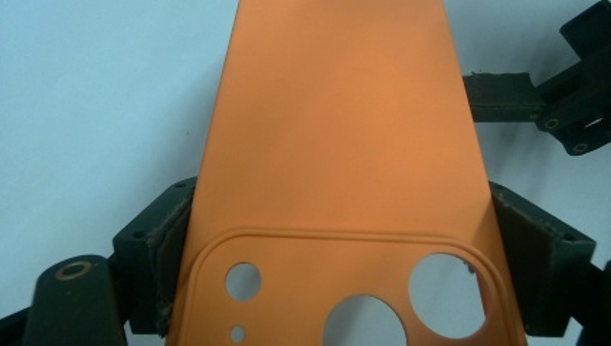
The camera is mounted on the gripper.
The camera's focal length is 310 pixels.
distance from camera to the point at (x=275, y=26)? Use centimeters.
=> 10.2
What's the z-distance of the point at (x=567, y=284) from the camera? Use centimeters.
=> 6.5
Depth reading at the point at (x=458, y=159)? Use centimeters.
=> 8.4
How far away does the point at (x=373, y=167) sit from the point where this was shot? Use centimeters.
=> 8.2
